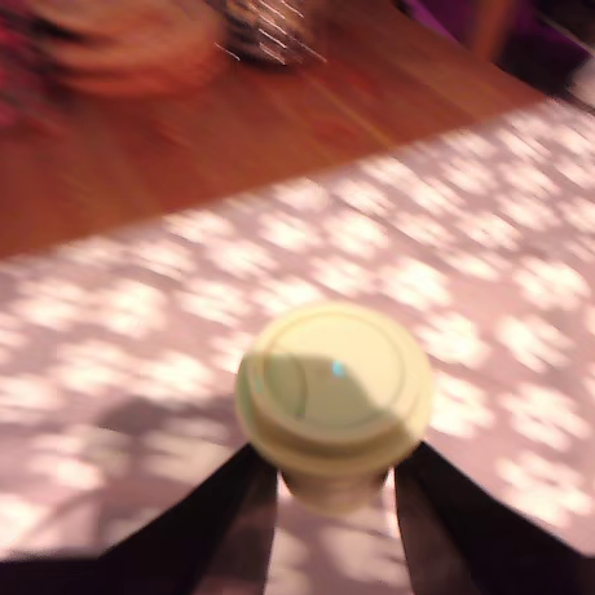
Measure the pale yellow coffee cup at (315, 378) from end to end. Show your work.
Real span ≈ 3.4 cm
Opposite edges: (266, 328), (398, 461)
Span in the image = sqrt((398 - 266)^2 + (461 - 328)^2) = 187 px
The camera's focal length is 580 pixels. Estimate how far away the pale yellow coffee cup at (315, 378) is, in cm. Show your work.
Distance from the camera = focal length * real span / span in the image = 580 * 3.4 / 187 = 10.5 cm
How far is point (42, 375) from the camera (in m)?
0.28
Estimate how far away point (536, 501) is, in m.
0.24
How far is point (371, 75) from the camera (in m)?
0.54
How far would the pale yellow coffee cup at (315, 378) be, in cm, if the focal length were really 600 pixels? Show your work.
Distance from the camera = focal length * real span / span in the image = 600 * 3.4 / 187 = 10.9 cm
